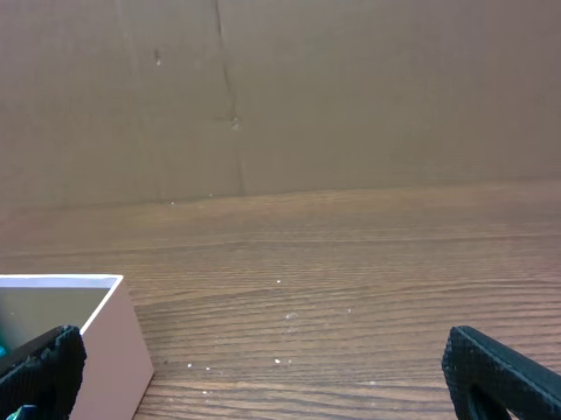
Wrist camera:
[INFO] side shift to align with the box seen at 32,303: Left: 185 mm
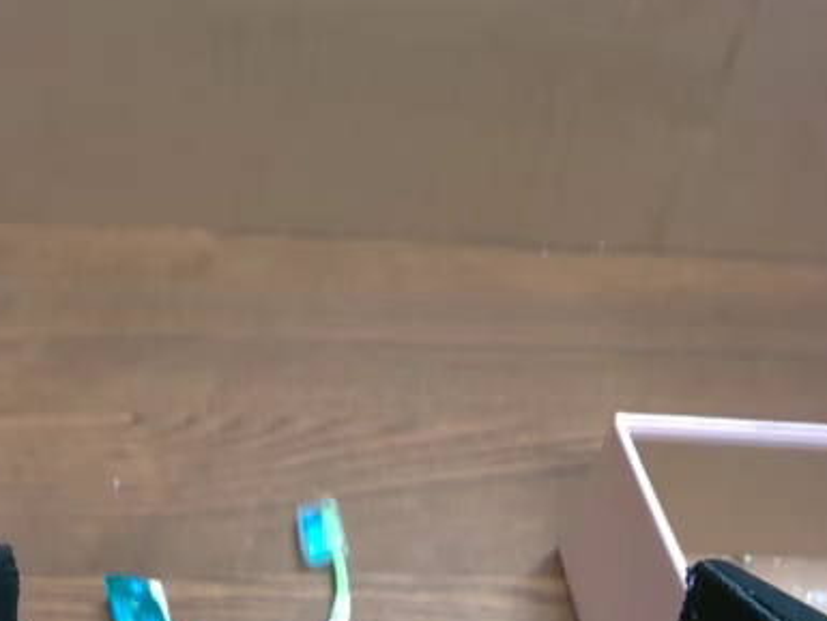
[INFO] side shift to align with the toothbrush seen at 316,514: Left: 16 mm
